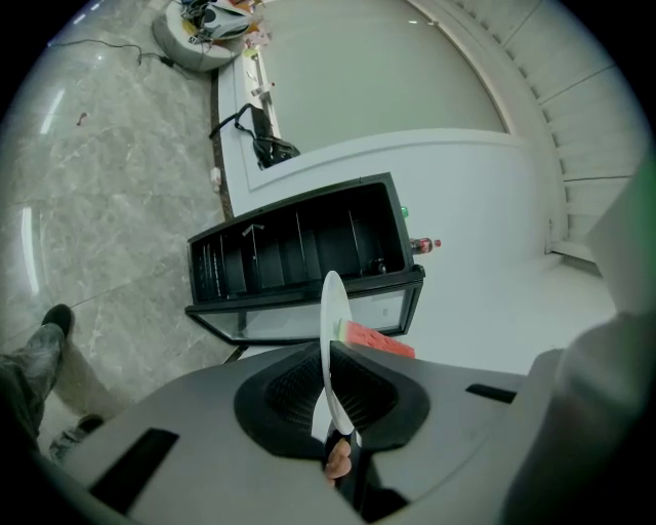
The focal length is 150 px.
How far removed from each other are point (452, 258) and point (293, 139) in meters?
1.364

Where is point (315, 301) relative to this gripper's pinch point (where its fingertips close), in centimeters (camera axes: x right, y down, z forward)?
(-5.2, 6.5, 37.9)

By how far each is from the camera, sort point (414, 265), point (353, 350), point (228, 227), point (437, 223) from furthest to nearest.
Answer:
point (437, 223)
point (228, 227)
point (414, 265)
point (353, 350)

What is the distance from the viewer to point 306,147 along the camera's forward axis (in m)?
0.945

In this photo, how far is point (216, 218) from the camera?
0.970 metres

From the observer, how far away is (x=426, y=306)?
2.685 feet

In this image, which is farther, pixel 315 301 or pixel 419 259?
pixel 419 259

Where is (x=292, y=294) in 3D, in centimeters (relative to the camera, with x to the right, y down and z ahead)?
(-12.4, 10.2, 52.0)

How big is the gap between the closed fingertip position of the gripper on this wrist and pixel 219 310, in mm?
684

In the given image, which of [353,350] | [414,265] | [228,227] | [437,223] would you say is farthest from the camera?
[437,223]

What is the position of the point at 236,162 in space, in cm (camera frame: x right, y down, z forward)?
(-68.4, -76.1, 92.5)

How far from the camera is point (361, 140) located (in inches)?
31.13

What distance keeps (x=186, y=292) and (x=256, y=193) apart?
2.515ft

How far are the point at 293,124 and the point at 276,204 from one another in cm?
89.3

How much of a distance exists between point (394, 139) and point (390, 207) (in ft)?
2.100

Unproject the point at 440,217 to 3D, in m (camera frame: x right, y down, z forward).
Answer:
(0.670, -0.286, 0.799)

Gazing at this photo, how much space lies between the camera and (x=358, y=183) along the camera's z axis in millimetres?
525

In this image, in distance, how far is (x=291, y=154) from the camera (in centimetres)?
88.8

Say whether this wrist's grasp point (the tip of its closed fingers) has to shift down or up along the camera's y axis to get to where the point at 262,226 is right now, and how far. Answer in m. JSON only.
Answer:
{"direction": "up", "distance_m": 0.238}

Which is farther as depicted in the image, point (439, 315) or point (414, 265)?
point (439, 315)

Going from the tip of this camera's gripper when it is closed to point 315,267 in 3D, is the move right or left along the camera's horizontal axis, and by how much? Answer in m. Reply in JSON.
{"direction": "left", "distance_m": 0.084}

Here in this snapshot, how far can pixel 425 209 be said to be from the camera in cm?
80.8

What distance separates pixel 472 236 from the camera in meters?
0.774

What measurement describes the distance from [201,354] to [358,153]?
1499 millimetres

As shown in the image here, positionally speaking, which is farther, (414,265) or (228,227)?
(228,227)

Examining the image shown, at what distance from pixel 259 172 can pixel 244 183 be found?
0.467ft

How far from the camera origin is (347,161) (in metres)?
0.833
